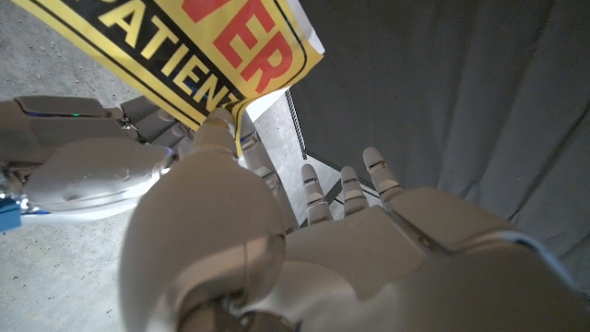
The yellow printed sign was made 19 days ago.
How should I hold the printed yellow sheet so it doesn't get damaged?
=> Gently by the edges, without creasing it.
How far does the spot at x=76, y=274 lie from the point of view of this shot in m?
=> 0.628 m
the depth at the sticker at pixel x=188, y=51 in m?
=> 0.108 m
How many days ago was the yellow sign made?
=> 19 days ago.
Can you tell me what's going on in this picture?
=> Robotic hands with pale, jointed fingers are holding a yellow printed sign with red and black lettering above a grey floor, next to a dark surface.
